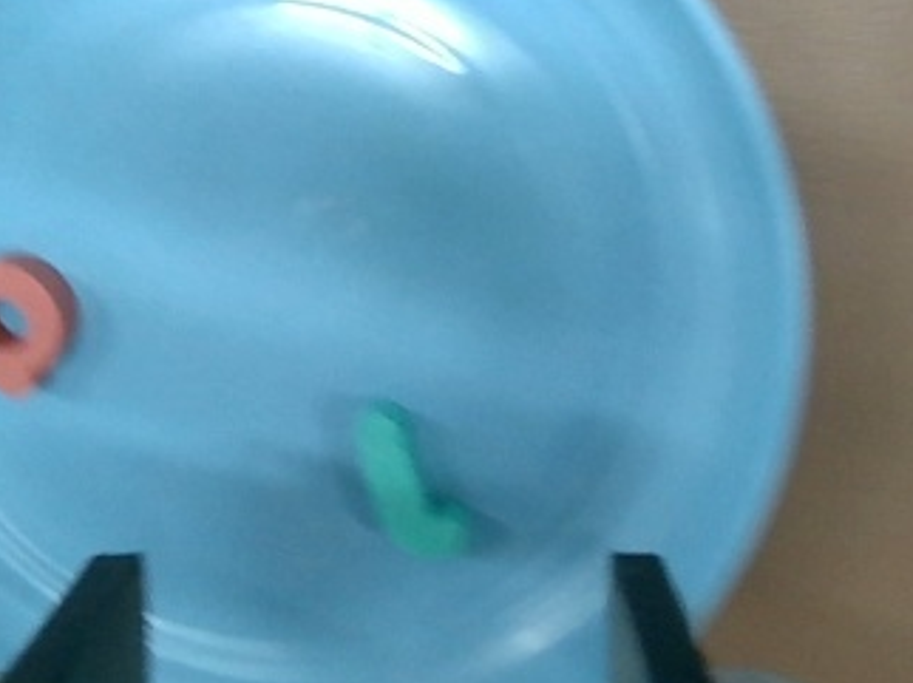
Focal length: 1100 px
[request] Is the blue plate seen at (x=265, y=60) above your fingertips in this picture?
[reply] yes
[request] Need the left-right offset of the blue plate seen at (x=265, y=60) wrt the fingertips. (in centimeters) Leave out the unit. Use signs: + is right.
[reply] -2.4
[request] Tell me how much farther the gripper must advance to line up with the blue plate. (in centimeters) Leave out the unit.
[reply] 5.3
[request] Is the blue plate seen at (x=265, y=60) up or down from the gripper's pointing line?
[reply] up
